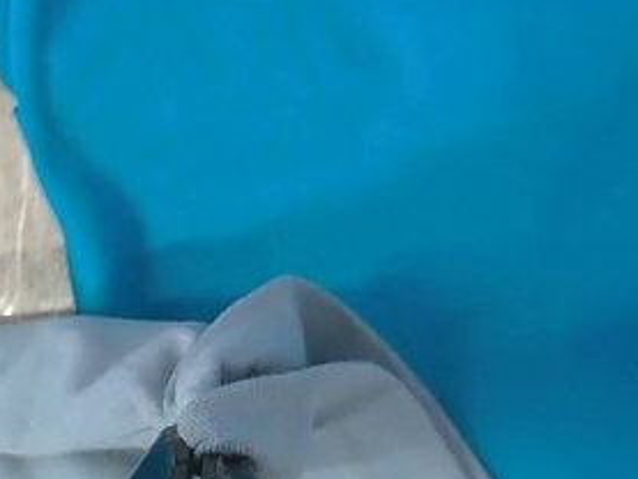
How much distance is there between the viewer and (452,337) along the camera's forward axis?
0.641ft

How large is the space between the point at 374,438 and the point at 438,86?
7.5 centimetres

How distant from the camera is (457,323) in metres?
0.195

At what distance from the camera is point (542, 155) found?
0.627 ft

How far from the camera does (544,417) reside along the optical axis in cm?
19.3

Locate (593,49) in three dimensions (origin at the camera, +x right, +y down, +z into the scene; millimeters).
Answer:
(54, -37, 190)

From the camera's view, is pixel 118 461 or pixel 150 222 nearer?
pixel 150 222

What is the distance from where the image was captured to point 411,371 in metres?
0.196

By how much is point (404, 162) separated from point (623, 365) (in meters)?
0.061

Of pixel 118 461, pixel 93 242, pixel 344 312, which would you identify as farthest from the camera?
pixel 118 461

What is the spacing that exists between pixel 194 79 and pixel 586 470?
4.71 inches

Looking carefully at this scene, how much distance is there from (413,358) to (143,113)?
0.081 metres

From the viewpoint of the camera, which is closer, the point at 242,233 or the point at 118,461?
the point at 242,233

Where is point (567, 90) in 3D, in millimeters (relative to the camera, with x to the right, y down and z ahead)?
(49, -29, 190)

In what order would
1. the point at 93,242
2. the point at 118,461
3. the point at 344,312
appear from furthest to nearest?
1. the point at 118,461
2. the point at 93,242
3. the point at 344,312

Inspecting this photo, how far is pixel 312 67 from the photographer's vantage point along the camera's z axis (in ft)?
0.654

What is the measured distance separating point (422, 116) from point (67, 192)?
0.270 ft

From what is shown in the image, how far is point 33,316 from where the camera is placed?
249mm

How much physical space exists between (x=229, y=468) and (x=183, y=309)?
3.77 inches

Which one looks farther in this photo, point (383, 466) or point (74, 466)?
point (74, 466)

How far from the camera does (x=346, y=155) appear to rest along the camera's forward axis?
0.650 ft

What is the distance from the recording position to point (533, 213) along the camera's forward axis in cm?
19.1

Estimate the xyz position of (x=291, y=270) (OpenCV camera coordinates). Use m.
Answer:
(-0.006, 0.007, 0.202)
